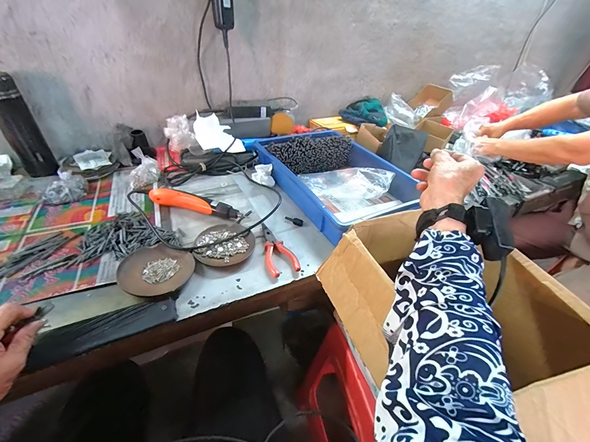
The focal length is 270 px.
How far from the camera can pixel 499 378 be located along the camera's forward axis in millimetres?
206

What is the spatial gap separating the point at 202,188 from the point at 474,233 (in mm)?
598

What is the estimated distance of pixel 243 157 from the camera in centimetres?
78.5

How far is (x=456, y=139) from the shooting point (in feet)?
3.31

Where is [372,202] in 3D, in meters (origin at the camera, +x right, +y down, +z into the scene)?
(0.192, -0.046, 0.677)

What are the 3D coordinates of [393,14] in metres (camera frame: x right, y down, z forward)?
(0.335, -0.705, 0.926)

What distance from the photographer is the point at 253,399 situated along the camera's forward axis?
50.0cm

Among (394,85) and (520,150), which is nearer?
(520,150)

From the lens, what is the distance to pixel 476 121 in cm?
97.3

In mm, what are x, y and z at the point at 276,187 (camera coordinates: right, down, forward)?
(-49, -89, 716)

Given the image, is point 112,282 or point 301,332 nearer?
point 112,282

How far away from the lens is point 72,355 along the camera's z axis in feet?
1.15

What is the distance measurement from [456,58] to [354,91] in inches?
19.26

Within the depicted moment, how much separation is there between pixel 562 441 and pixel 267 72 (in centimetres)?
95.6

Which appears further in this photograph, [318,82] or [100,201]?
[318,82]

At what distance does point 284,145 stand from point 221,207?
242 millimetres

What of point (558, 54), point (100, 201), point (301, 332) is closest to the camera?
point (100, 201)

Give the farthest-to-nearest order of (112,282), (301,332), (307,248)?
(301,332)
(307,248)
(112,282)

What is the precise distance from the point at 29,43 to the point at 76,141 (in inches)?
9.00

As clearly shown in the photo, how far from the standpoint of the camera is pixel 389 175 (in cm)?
67.8

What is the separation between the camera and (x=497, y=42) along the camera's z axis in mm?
1161

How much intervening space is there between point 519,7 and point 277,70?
3.683ft

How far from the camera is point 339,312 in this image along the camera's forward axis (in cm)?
42.2
